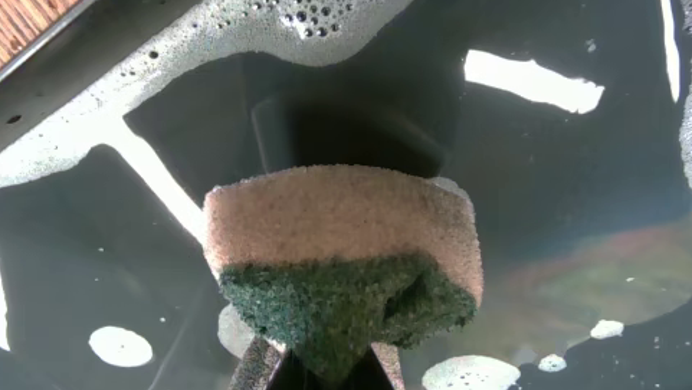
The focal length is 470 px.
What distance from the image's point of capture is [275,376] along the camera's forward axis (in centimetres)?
7.4

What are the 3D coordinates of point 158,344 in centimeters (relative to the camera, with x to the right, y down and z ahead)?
(-5.8, 4.6, 14.1)

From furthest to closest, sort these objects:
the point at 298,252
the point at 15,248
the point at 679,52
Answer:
the point at 15,248, the point at 679,52, the point at 298,252

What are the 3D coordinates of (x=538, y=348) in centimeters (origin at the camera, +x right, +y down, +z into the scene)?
(5.5, 4.4, 13.5)

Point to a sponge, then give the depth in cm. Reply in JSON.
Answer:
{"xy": [347, 269], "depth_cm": 7.3}

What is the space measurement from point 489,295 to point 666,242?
1.72 inches

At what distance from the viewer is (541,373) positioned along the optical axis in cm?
14.0

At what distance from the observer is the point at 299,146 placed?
10.6 centimetres

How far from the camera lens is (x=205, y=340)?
0.456ft

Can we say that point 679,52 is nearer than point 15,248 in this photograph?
Yes

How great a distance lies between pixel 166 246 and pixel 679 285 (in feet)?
0.437

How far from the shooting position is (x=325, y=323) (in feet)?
0.238

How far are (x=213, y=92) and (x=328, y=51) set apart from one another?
1.04 inches

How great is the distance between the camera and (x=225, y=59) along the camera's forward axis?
0.096 meters

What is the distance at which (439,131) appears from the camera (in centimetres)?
10.3

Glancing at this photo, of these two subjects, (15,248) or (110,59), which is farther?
(15,248)

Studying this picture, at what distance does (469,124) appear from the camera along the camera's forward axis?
0.335 ft

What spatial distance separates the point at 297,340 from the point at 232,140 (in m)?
0.051
